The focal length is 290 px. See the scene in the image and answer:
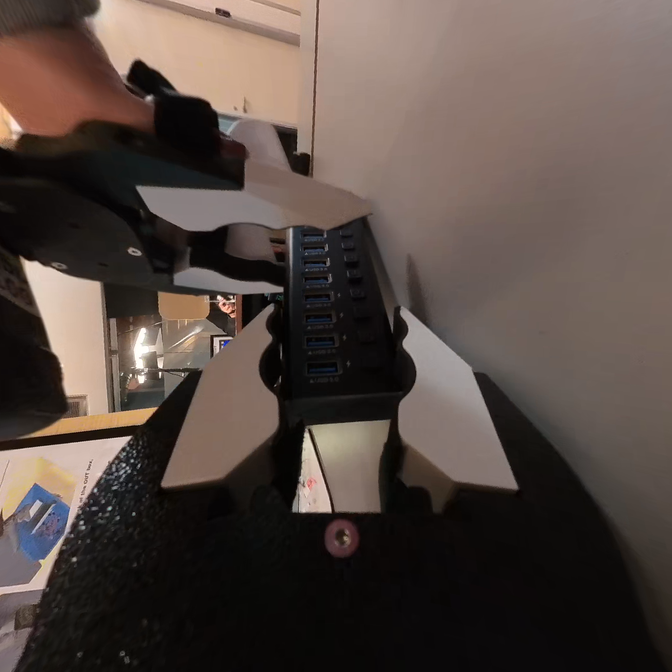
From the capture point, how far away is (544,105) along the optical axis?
8.0 cm

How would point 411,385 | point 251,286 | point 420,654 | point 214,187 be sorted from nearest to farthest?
point 420,654
point 411,385
point 214,187
point 251,286

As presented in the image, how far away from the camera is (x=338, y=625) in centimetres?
4.0

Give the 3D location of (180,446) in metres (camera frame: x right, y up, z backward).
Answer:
(-0.037, -0.026, -0.069)

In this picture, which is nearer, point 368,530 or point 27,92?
point 368,530

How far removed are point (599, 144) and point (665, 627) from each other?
10.1 cm

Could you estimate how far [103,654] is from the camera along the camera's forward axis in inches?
1.51

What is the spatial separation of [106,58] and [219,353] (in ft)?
0.486

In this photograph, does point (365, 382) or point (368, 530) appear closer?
point (368, 530)

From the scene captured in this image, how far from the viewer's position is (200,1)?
311.2cm

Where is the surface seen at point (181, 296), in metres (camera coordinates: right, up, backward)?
(-0.802, 0.199, -1.513)

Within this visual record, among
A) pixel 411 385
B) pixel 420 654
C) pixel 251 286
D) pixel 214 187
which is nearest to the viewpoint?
pixel 420 654

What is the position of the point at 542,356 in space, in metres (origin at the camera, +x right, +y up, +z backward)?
(0.057, -0.006, -0.079)

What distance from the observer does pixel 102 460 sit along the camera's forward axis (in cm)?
35.3

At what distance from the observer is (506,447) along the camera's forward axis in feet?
0.225

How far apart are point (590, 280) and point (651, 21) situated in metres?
0.052

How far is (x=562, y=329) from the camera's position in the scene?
7.4cm

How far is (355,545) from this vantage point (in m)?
0.049

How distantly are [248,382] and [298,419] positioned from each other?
0.123 ft

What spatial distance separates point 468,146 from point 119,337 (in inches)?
171.44

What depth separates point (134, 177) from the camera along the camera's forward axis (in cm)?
10.9

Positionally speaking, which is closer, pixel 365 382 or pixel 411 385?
pixel 411 385

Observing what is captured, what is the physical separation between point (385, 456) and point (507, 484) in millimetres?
120
